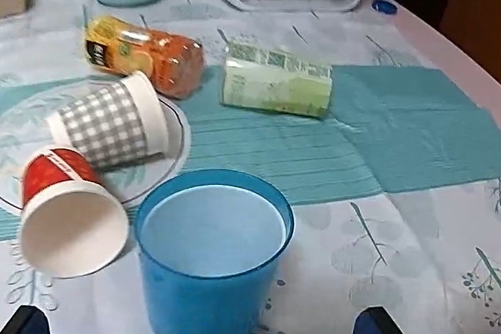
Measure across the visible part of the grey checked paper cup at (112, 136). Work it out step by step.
Real size ~ 6.2 cm
Opposite edges: (94, 91), (123, 163)
Size in pixels = sqrt((123 - 94)**2 + (163 - 91)**2) = 78 px
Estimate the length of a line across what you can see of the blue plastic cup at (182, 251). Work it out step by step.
Real size ~ 6.5 cm
Opposite edges: (135, 232), (268, 285)
Size in pixels = sqrt((268 - 135)**2 + (285 - 232)**2) = 143 px
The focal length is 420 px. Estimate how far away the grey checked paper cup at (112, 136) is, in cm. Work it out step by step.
Depth = focal length * real size / size in pixels = 420 * 6.2 / 78 = 33.4 cm
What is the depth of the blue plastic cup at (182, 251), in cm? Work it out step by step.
Depth = focal length * real size / size in pixels = 420 * 6.5 / 143 = 19.1 cm
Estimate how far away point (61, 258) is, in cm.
27.3
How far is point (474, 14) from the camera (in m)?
1.68
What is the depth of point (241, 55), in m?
0.38
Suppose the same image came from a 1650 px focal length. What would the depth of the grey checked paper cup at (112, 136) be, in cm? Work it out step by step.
Depth = focal length * real size / size in pixels = 1650 * 6.2 / 78 = 131.2 cm
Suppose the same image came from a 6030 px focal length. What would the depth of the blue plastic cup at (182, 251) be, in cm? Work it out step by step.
Depth = focal length * real size / size in pixels = 6030 * 6.5 / 143 = 274.1 cm
